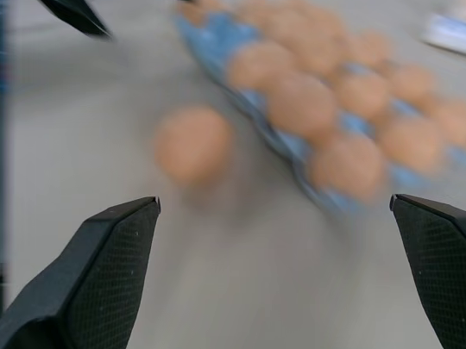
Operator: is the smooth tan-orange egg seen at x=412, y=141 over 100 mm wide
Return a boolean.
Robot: false
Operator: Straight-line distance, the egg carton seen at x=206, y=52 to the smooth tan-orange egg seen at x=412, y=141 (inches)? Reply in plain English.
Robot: The smooth tan-orange egg seen at x=412, y=141 lies at a distance from the egg carton seen at x=206, y=52 of about 7.0 in.
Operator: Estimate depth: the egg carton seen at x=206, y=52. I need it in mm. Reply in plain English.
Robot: The distance between the lens and the egg carton seen at x=206, y=52 is 285 mm.
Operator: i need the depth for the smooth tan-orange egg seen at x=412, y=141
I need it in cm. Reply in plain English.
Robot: The distance from the camera to the smooth tan-orange egg seen at x=412, y=141 is 21.1 cm.
